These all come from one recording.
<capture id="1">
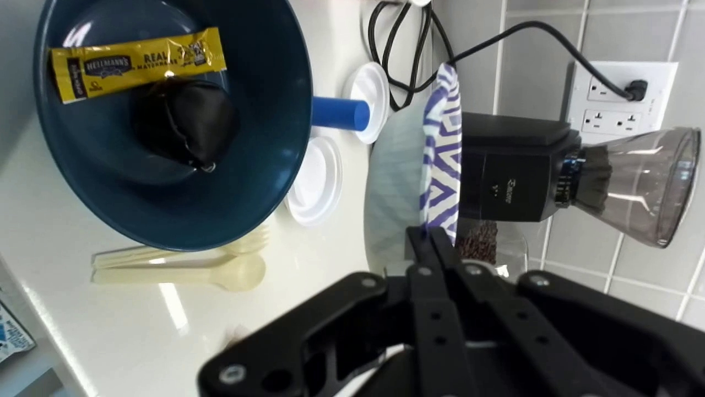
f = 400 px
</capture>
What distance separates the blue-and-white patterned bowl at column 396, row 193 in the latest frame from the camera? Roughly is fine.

17 centimeters

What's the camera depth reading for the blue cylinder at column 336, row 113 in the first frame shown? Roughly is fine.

38 centimeters

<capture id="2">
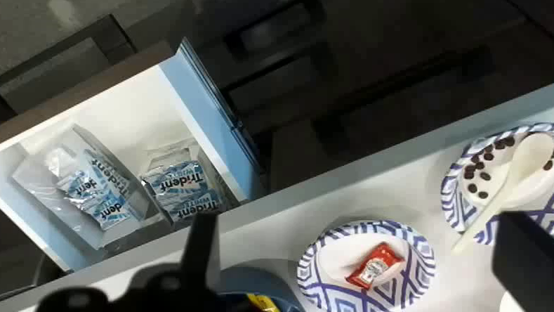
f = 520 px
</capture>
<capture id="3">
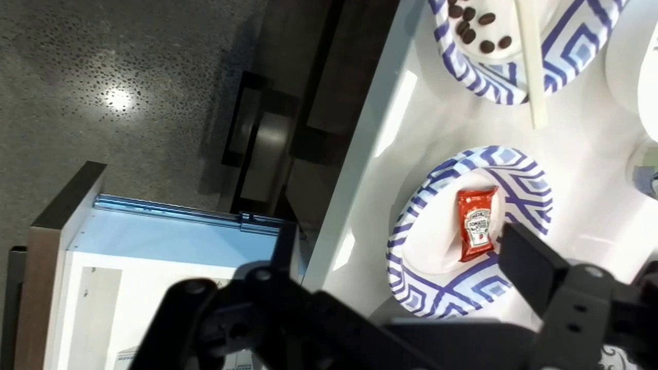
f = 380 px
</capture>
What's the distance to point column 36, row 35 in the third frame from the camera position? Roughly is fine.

87 centimeters

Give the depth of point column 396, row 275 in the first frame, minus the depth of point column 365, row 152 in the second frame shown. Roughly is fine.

-44 centimeters

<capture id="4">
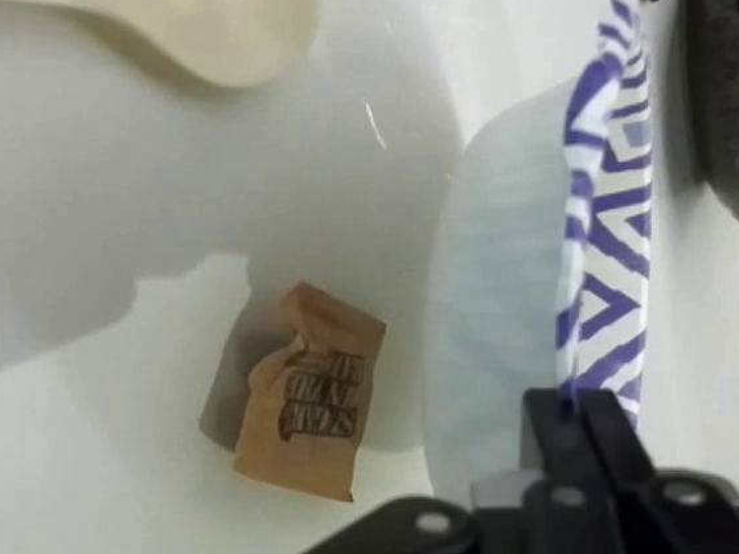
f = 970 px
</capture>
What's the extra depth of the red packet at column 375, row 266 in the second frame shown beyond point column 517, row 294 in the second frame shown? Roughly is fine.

44 centimeters

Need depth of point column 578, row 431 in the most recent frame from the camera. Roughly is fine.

15 centimeters

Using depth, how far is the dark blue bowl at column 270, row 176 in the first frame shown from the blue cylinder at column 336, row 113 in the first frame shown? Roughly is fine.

11 centimeters

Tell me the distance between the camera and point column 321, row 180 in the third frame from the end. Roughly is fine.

57 centimeters

